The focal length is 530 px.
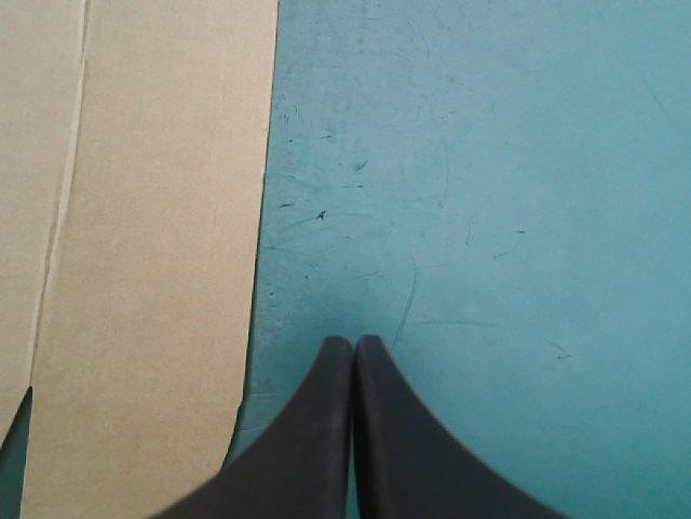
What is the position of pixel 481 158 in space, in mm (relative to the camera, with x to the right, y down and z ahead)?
(70, -39, 275)

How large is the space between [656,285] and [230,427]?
218mm

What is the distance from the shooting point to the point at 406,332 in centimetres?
26.2

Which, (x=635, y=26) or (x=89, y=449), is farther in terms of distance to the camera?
(x=635, y=26)

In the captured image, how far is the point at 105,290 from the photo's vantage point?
25.2cm

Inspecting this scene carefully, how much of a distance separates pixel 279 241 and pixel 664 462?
213 mm

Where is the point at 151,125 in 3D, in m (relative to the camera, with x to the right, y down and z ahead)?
(-0.098, -0.055, 0.272)

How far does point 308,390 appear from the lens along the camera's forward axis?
0.305ft

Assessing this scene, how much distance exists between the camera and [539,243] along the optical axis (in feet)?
0.883

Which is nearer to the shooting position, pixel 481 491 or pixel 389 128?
pixel 481 491

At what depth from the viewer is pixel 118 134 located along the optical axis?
0.876ft

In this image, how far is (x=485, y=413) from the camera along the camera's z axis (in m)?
0.257

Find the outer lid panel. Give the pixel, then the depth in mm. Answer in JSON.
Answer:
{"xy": [162, 215], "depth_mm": 262}

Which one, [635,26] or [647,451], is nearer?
[647,451]

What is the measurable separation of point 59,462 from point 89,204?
11.5cm

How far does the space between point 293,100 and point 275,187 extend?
4.7 cm

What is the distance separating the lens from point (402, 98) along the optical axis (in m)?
0.279

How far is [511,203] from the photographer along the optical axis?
272 millimetres
